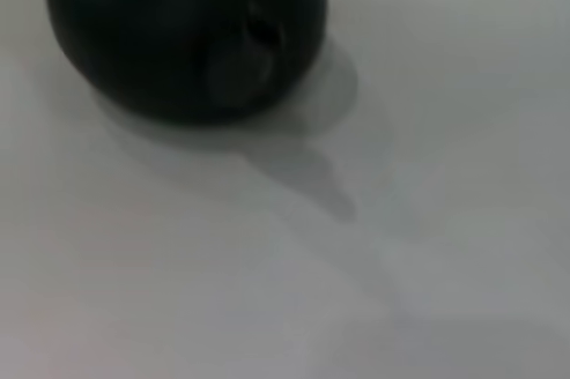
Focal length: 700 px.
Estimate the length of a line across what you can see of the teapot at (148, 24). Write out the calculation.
True size ≈ 11.9 cm
Endpoints: (52, 24), (325, 24)
Apparent size = 325 - 52 = 273 px
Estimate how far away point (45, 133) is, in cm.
31.9
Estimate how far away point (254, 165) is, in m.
0.319
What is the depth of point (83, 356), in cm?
24.5
